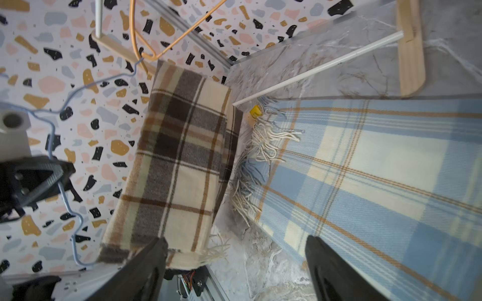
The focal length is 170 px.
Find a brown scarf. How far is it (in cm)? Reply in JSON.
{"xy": [180, 161], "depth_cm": 34.0}
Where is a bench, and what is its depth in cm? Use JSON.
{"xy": [339, 65], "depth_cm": 38.7}
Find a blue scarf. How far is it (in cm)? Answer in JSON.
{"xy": [365, 182], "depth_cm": 27.2}
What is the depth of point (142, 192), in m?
0.304
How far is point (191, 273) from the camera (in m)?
0.544
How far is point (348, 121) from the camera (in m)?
0.321
